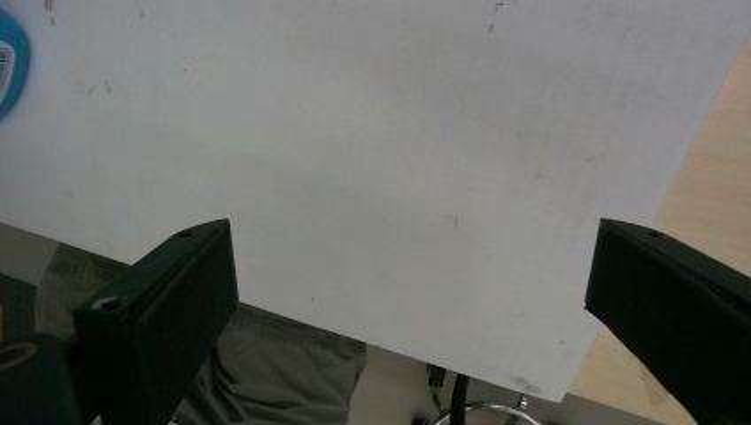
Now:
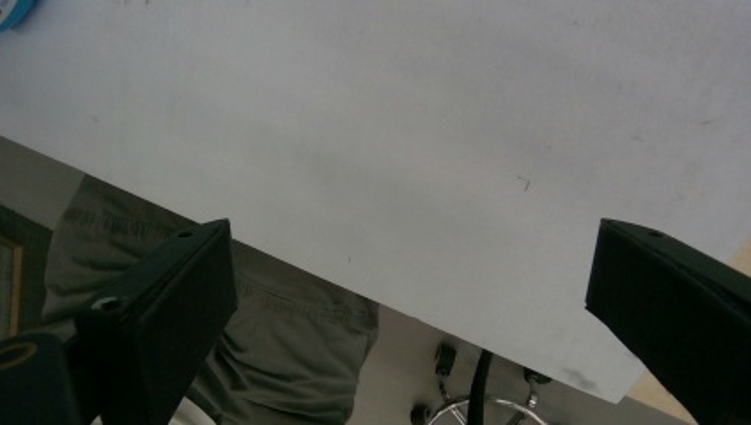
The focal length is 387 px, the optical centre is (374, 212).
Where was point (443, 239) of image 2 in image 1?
[391, 275]
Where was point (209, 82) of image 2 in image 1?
[171, 155]
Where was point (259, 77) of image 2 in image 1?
[215, 148]
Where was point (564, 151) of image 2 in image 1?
[481, 191]
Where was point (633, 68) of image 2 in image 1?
[526, 119]
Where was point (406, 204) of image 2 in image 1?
[355, 247]
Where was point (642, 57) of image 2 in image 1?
[532, 111]
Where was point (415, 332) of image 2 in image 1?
hidden
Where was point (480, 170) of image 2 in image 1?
[414, 213]
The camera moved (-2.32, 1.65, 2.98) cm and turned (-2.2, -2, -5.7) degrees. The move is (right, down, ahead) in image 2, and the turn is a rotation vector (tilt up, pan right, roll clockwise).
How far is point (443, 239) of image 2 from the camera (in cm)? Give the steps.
In image 1: (391, 275)
Lens distortion: small
Corrected for the turn = (391, 275) rotated by (2.2, 2, 5.7) degrees = (399, 262)
Shift in x = 399 - 443 = -44 px
Pixels from centre = 399 - 374 = 25 px
Depth = (focal length * move right - pixels from centre * move ahead) / shift = (387 * (-2.32) - 25 * 2.98) / (-44) = (-897.84 - 74.5) / (-44) = -972.34 / (-44) = 22.1 cm
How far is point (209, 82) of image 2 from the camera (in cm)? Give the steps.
In image 1: (171, 155)
Lens distortion: small
Corrected for the turn = (171, 155) rotated by (2.2, 2, 5.7) degrees = (194, 122)
Shift in y = 122 - 82 = 40 px
Pixels from centre = 122 - 212 = -90 px
Depth = (focal length * move down - pixels from centre * move ahead) / shift = (387 * 1.65 - (-90) * 2.98) / 40 = (638.55 - (-268.2)) / 40 = 906.75 / 40 = 22.7 cm
